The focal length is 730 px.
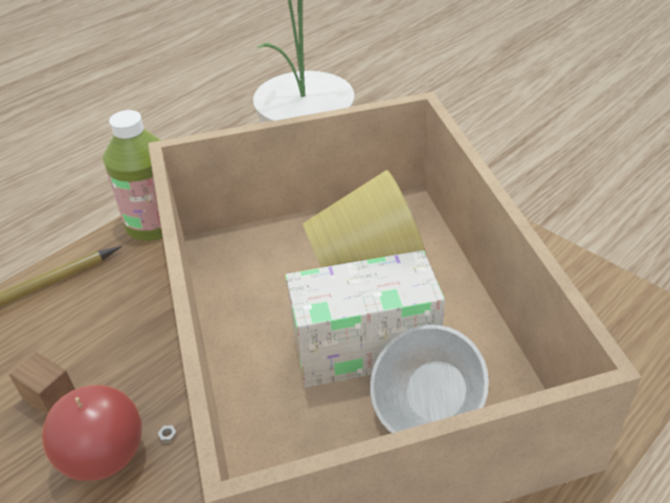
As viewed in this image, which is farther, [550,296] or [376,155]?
[376,155]

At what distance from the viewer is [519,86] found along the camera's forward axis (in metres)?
2.388

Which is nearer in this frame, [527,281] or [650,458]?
[527,281]

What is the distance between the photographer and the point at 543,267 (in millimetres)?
580

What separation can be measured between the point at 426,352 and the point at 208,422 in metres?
0.217

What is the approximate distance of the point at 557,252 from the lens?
76.0 cm

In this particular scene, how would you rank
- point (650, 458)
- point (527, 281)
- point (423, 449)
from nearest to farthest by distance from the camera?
point (423, 449), point (527, 281), point (650, 458)

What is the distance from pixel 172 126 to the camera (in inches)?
90.52

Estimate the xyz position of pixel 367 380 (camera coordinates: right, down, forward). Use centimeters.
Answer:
(2.9, 11.5, 64.7)

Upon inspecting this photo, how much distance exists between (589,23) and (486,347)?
238.6 cm

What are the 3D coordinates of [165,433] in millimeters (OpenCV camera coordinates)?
(-142, 153, 622)

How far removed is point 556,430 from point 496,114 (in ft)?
6.169

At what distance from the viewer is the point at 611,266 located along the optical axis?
0.740 m

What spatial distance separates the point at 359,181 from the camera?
818 mm

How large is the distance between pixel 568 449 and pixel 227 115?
1.957 meters

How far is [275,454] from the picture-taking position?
59.9 cm

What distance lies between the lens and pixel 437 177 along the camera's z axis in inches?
31.20

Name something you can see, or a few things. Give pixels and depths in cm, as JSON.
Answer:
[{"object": "box", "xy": [358, 312], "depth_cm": 59.8}, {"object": "cup", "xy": [364, 225], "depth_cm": 63.9}, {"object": "bottle", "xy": [133, 176], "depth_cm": 74.7}, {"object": "marker", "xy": [44, 280], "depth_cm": 75.1}]
